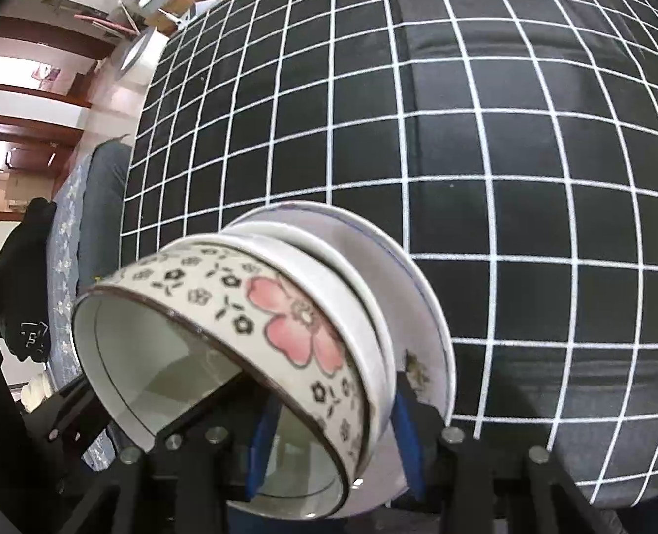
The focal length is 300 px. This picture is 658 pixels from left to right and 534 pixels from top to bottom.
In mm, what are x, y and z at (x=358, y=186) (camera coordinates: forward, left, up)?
(159, -16, 44)

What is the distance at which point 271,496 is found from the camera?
9.8cm

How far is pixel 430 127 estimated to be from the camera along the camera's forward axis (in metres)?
0.14

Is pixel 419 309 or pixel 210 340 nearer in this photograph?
pixel 210 340

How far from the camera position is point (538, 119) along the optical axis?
0.379 feet

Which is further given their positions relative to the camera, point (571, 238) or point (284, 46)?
point (284, 46)

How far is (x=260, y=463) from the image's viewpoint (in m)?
0.07

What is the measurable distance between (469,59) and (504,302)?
5.57 inches

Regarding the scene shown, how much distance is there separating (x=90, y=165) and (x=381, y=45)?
59.4cm

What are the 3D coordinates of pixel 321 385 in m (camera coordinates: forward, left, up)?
(0.073, 0.002, -0.031)

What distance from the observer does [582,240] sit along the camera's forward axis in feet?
0.35

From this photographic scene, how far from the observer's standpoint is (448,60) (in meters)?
0.14

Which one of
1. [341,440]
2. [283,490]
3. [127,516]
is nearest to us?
[127,516]

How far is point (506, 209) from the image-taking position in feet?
0.41

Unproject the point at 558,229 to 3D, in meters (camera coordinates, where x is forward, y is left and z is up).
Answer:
(0.111, -0.108, 0.021)

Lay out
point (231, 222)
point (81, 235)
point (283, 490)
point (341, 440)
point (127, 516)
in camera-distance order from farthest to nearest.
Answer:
point (81, 235), point (231, 222), point (283, 490), point (341, 440), point (127, 516)

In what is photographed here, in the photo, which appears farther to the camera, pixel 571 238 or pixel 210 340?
pixel 571 238

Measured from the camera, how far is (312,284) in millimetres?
90

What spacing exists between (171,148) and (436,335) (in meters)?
0.28

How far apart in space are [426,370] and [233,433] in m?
0.09

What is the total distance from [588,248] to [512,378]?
0.07 meters

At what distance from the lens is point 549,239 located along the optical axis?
0.11 metres

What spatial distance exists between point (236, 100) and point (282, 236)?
0.560 feet
